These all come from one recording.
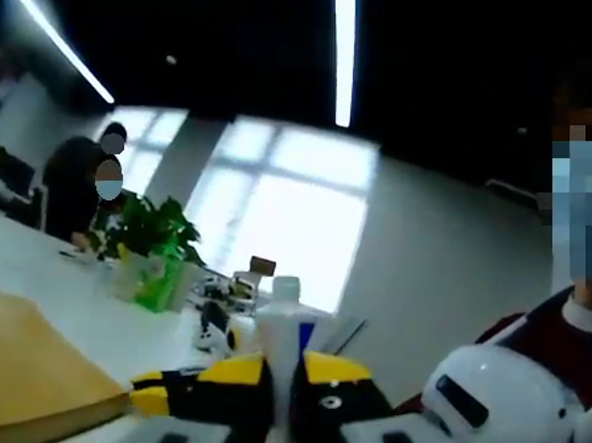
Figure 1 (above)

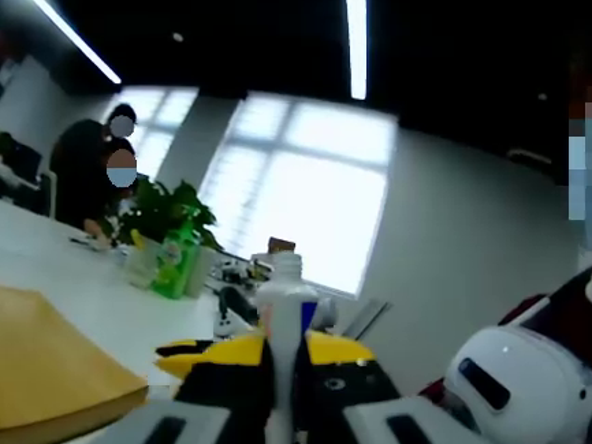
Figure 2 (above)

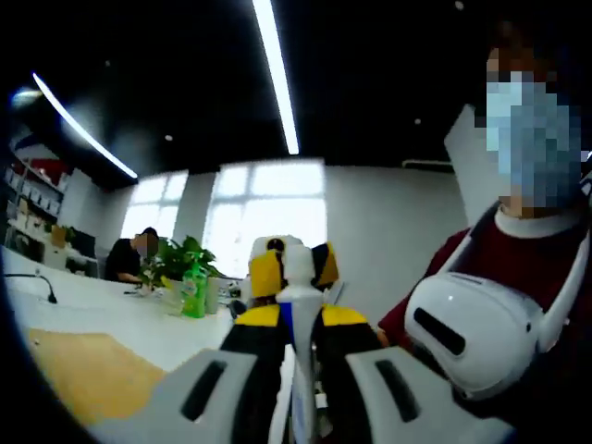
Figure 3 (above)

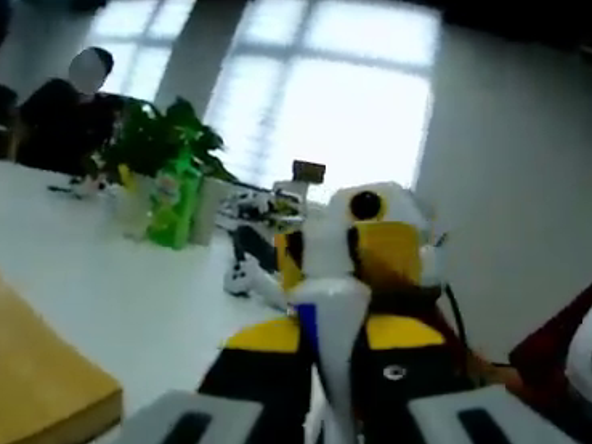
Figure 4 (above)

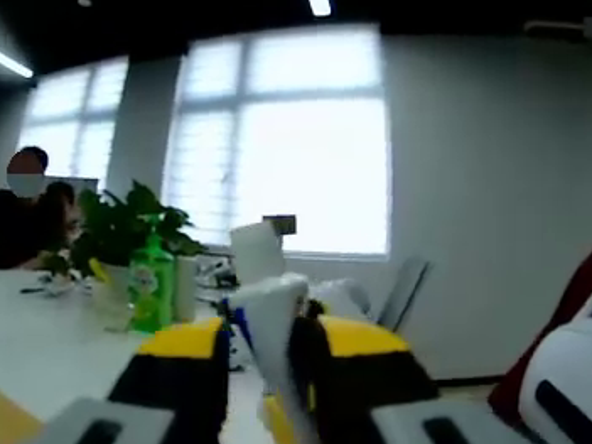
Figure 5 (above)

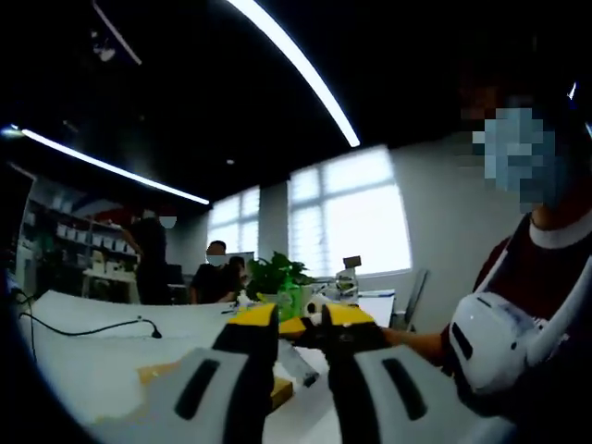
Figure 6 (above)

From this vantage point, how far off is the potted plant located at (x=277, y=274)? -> 0.93 metres
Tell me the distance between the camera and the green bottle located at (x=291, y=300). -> 0.80 metres
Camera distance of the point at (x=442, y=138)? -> 2.02 metres
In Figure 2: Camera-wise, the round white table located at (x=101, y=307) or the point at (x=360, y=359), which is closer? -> The point at (x=360, y=359)
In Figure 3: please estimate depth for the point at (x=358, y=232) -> 2.39 metres
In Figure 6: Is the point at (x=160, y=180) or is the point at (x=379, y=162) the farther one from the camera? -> The point at (x=160, y=180)
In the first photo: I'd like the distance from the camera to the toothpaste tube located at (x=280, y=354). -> 0.10 metres
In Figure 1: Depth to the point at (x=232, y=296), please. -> 1.20 metres
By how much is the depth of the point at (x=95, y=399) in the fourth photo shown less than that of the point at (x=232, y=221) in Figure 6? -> 3.73 metres
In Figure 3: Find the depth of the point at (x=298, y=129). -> 2.56 metres
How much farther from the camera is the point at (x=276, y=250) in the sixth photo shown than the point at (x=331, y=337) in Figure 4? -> 3.02 metres
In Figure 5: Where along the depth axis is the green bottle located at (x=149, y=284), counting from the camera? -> 0.71 metres
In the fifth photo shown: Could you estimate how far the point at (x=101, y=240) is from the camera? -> 0.83 metres
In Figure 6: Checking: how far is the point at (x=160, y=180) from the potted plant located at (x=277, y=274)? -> 4.24 metres
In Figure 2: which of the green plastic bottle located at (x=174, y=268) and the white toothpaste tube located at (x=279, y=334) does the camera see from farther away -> The green plastic bottle
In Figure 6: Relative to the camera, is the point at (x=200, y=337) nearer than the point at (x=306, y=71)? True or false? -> True
